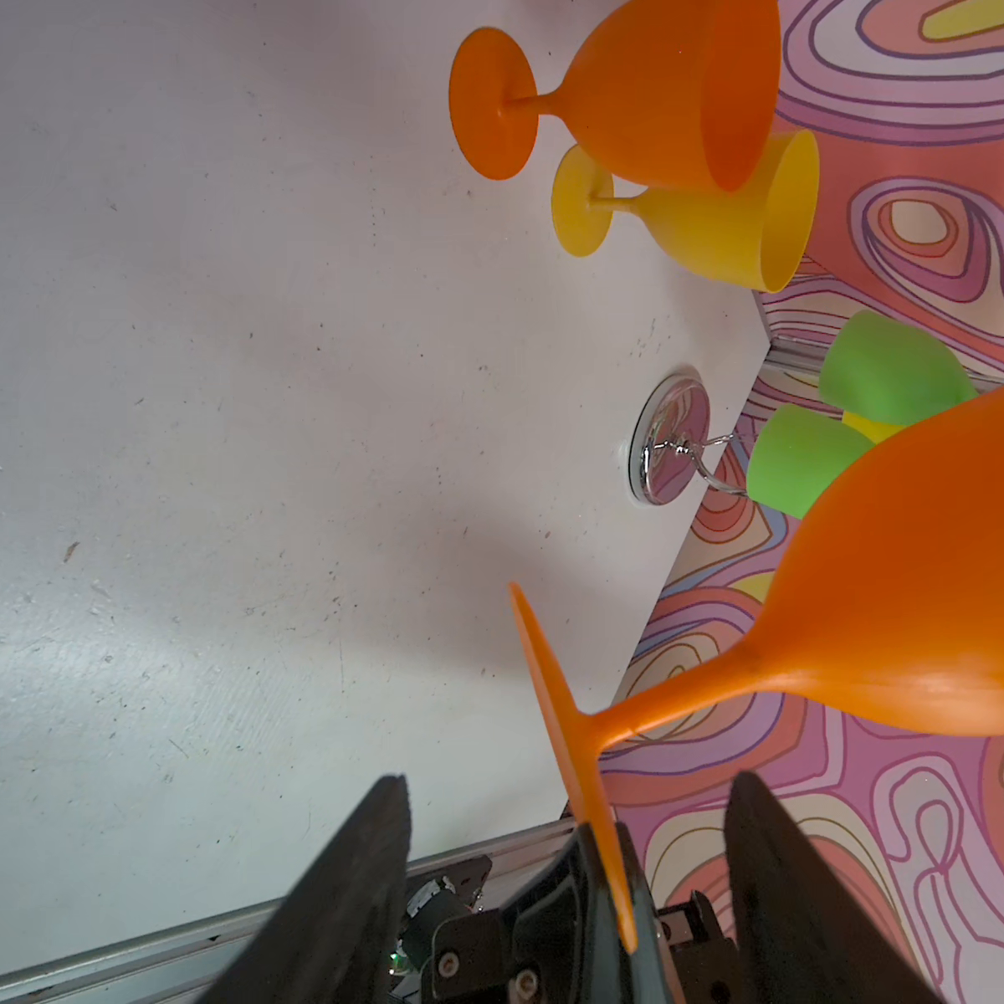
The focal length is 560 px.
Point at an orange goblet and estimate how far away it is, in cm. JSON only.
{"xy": [663, 99], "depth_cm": 24.9}
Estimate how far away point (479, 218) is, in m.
0.375
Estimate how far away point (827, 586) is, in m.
0.134
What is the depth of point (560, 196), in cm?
42.1
